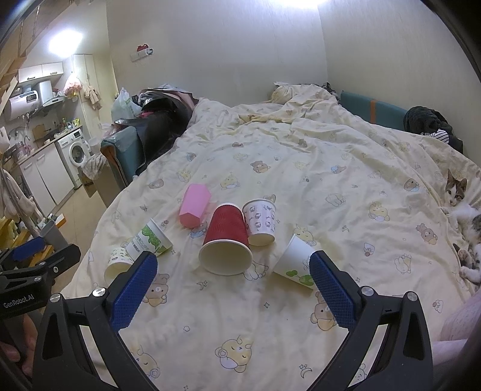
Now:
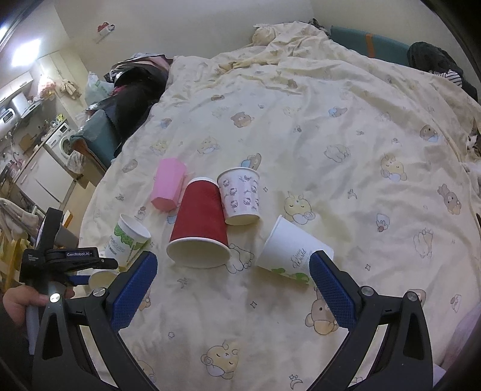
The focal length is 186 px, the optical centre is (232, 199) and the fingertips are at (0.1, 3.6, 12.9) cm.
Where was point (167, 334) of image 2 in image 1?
[182, 328]
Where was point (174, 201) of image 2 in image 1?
[200, 219]
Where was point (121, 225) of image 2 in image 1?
[152, 226]
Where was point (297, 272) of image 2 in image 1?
[306, 274]
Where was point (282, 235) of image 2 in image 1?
[297, 245]
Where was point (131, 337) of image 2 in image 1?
[138, 330]
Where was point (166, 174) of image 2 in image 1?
[195, 196]
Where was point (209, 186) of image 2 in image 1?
[236, 210]
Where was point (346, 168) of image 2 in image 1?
[341, 210]
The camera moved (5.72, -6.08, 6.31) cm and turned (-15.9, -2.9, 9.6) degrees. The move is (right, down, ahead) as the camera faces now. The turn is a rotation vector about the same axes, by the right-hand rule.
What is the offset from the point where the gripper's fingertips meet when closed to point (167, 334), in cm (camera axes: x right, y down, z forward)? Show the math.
In image 1: (182, 328)
Lens distortion: too large to triangulate
Estimated depth ≈ 20.0 cm
Right of the camera ≈ -9.4 cm
Down from the camera ≈ 19.2 cm
From the fingertips = (right, down, depth) − fingertips = (-9.4, 19.2, 20.0) − (0.1, 3.6, 12.9) = (-9.5, 15.6, 7.1) cm
Is that point where the fingertips would close? no
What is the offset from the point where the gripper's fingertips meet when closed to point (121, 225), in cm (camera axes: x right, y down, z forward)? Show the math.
In image 1: (152, 226)
Lens distortion: too large to triangulate
Estimated depth ≈ 27.5 cm
Right of the camera ≈ -19.0 cm
Down from the camera ≈ 4.3 cm
From the fingertips = (right, down, depth) − fingertips = (-19.0, 4.3, 27.5) − (0.1, 3.6, 12.9) = (-19.1, 0.7, 14.6) cm
Is that point where the fingertips would close? no
